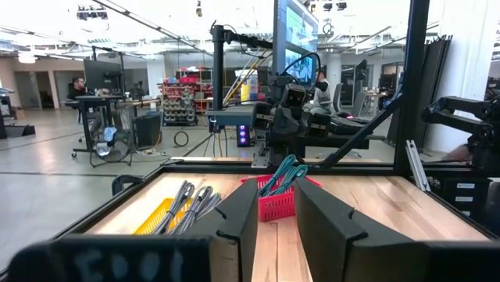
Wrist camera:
the red basket @ (x=278, y=199) along-axis offset from the fingertips (cm) ... 36
the red basket @ (x=278, y=199) lateral offset from jaws (cm) ... right: 4
